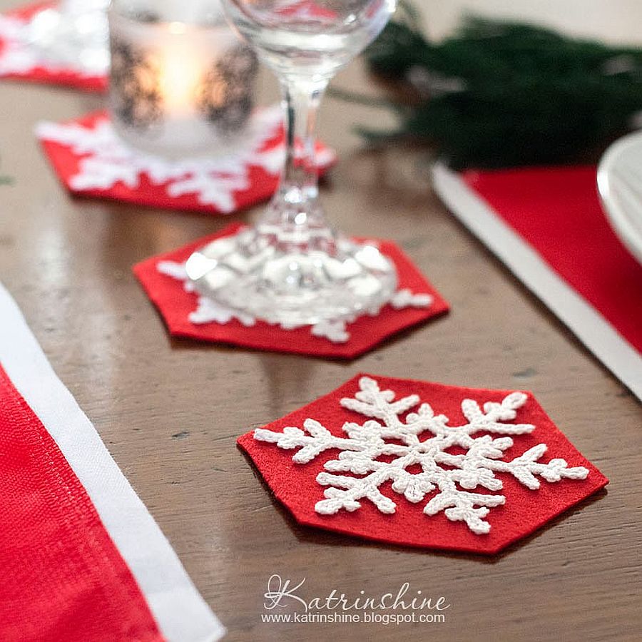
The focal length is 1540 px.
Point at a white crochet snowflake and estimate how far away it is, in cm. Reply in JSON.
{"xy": [422, 454], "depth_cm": 46.0}
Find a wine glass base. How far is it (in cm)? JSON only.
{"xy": [292, 279], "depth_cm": 53.6}
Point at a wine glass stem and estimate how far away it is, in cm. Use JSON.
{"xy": [298, 163], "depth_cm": 54.4}
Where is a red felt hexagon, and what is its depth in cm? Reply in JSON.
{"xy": [412, 514], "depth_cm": 43.9}
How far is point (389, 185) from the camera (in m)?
0.633
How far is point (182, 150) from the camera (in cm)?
63.1
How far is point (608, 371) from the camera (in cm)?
51.0
